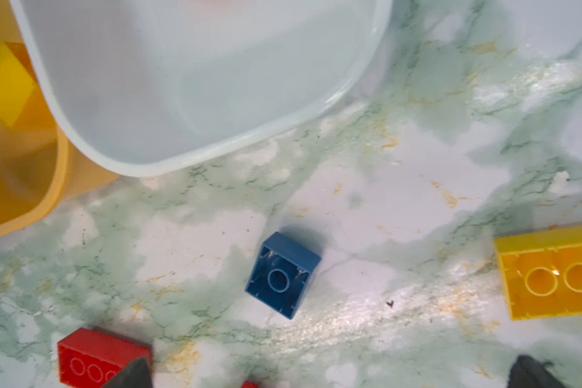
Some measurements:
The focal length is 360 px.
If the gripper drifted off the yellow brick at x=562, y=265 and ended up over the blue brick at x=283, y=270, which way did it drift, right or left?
left
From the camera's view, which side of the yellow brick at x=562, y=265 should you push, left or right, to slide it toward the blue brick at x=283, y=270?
right
